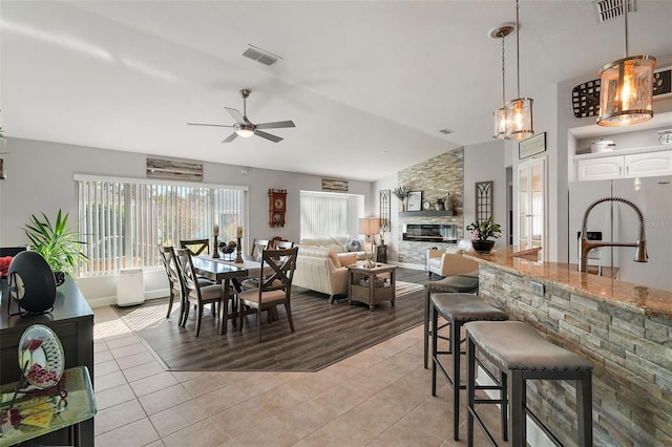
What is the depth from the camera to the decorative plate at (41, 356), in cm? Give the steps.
Opposite edges: (41, 324), (41, 389)
Actual size across the line of sight ≈ 22.0 cm
Size in the image = 389 - 324 = 65 px
Focal length ≈ 310 px
Depth = focal length × actual size / size in the image = 310 × 22.0 / 65 = 104.9 cm
